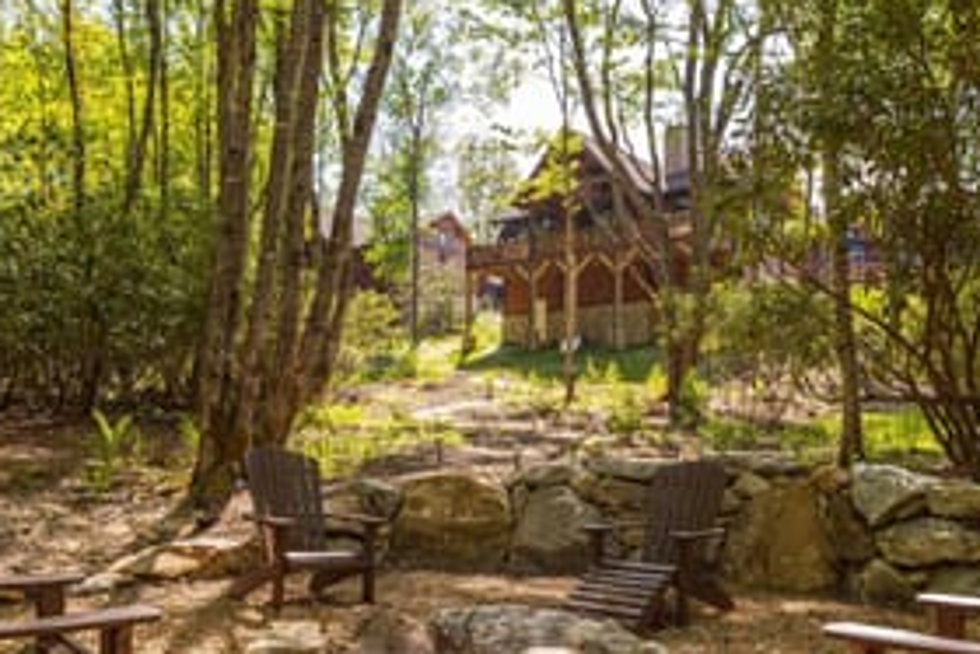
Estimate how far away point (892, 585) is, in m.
5.609
